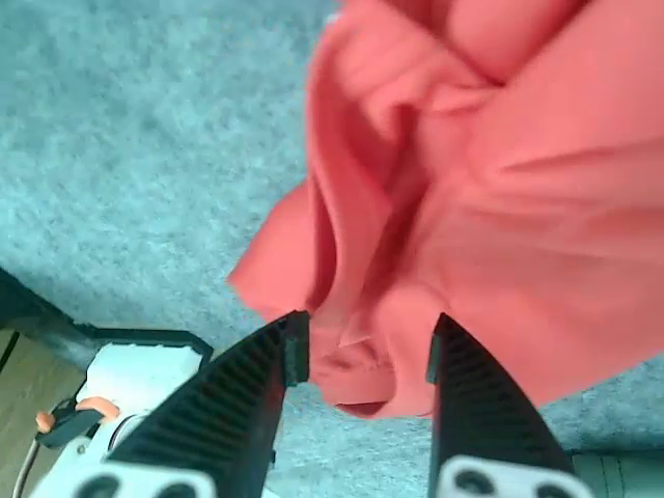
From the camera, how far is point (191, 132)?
15.8 cm

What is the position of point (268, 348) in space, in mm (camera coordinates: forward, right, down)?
(115, -18, 24)

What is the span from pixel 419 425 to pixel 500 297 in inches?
4.47

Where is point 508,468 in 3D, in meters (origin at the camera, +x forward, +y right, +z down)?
(0.076, 0.027, 0.035)

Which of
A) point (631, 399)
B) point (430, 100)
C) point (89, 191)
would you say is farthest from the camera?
point (631, 399)

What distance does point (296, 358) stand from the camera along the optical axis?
12.0cm

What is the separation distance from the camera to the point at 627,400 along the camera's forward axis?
0.21m

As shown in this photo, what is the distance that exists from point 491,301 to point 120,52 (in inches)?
5.77

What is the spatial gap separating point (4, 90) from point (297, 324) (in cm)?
13.2

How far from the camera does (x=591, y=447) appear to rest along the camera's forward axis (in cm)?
23.4

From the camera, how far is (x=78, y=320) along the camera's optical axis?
0.24 metres

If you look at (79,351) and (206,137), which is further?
(79,351)

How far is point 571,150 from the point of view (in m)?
0.13

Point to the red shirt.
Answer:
(467, 208)

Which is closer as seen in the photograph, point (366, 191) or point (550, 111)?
point (550, 111)

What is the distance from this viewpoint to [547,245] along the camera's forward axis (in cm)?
15.2

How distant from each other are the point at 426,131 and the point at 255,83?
5.4 centimetres

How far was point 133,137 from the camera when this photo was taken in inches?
6.44
